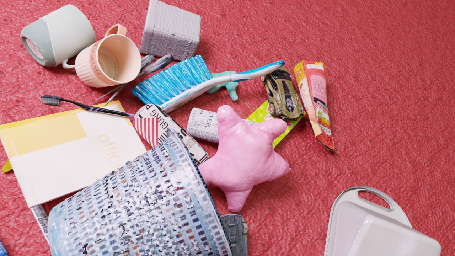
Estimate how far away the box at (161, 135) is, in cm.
59.9
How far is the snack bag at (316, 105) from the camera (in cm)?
73.8
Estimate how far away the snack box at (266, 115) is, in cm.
71.5
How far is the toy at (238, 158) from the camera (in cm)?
58.1
